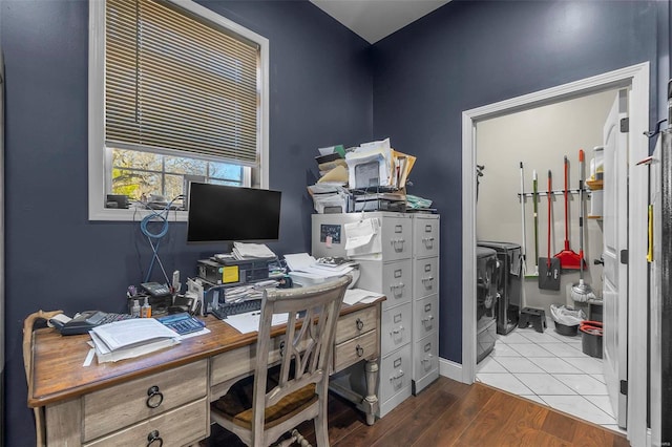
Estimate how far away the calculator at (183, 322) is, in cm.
144.7
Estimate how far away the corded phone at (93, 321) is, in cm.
135.4
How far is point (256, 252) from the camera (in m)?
1.938
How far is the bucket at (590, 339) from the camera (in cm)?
297.7
